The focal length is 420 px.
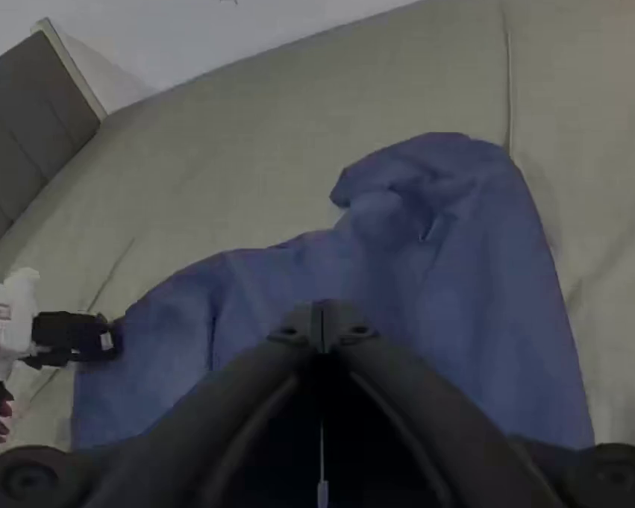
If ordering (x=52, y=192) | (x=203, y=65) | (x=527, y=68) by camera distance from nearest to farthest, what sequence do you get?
1. (x=527, y=68)
2. (x=52, y=192)
3. (x=203, y=65)

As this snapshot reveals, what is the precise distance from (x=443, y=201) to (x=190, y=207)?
14.36 inches

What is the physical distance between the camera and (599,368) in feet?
0.809

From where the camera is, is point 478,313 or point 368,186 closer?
point 478,313

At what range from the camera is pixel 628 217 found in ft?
0.981

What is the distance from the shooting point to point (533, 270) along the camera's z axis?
301 millimetres

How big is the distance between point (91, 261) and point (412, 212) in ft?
1.571

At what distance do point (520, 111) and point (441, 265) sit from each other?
0.236 m

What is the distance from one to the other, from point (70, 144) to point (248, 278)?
0.972 metres

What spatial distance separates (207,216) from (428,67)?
402 millimetres

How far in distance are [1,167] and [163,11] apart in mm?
596

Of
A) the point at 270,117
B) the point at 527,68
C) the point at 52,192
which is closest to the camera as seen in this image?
the point at 527,68

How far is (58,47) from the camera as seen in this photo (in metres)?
1.024

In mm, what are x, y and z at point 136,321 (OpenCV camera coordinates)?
(-191, 80, 435)

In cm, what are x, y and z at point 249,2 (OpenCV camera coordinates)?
(-17.2, -60.9, 90.0)

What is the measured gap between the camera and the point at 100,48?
3.447 feet

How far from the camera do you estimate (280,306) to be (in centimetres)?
38.6

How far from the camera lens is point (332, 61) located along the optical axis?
75.4cm

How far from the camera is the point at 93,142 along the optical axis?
1046 millimetres

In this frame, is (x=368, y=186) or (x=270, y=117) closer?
(x=368, y=186)

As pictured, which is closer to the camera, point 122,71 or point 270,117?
point 270,117

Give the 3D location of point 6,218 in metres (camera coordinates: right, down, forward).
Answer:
(-0.762, -0.037, 0.869)

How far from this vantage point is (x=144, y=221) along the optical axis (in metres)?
0.612
